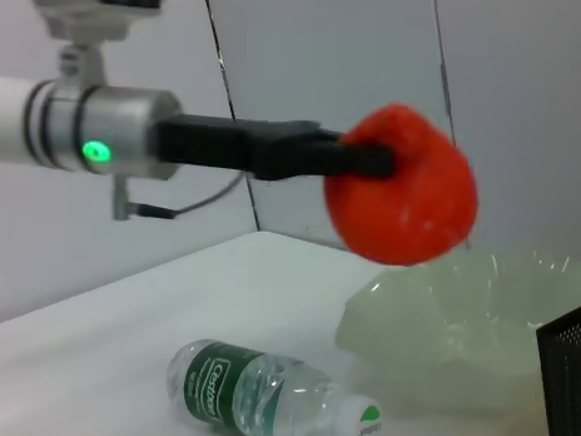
From the viewpoint of this photo, the pale grey wall at <579, 63> is 576 millimetres away.
Relative to the camera, the point at <239, 381> sits at a depth of 521 millimetres.
The range from the camera to the point at <304, 100> is 899 millimetres.
The extra depth of the point at <559, 99> over the point at <329, 396> is 97 millimetres.
The distance from the camera to the point at <511, 203> is 678 millimetres.
The straight-line distance between the pale grey wall at <579, 63> and the point at <329, 396> is 316 millimetres.
The estimated distance from the point at <239, 381> to the point at <511, 203> is 309 millimetres.
The z-distance from the camera to the point at <560, 93> is 598 millimetres.
